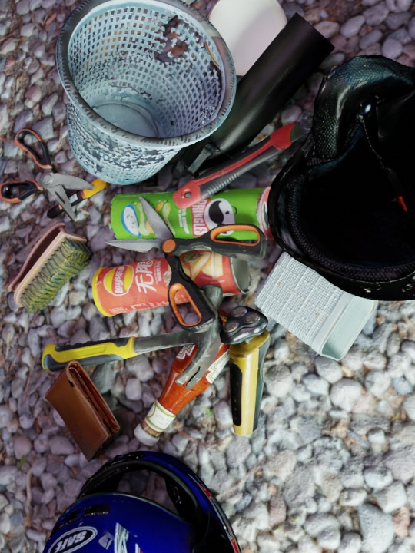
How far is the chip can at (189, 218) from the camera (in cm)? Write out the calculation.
Opposite edges: (110, 216), (267, 211)
True size across the line of sight: about 21.5 cm
Apparent size = sqrt((267 - 110)^2 + (216 - 211)^2) = 157 px
Focal length: about 710 px
Distance = focal length * true size / apparent size = 710 * 21.5 / 157 = 97.2 cm
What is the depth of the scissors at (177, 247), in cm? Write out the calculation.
Opposite edges: (106, 242), (204, 324)
True size across the line of sight: about 16.3 cm
Apparent size = sqrt((204 - 106)^2 + (324 - 242)^2) = 128 px
Distance = focal length * true size / apparent size = 710 * 16.3 / 128 = 90.4 cm
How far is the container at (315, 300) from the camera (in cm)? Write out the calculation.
Opposite edges: (265, 281), (359, 334)
True size across the line of sight: about 13.1 cm
Apparent size = sqrt((359 - 265)^2 + (334 - 281)^2) = 108 px
Distance = focal length * true size / apparent size = 710 * 13.1 / 108 = 86.1 cm
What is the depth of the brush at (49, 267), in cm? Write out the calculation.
Opposite edges: (84, 237), (17, 306)
True size across the line of sight: about 14.6 cm
Apparent size = sqrt((84 - 17)^2 + (306 - 237)^2) = 96 px
Distance = focal length * true size / apparent size = 710 * 14.6 / 96 = 108.0 cm
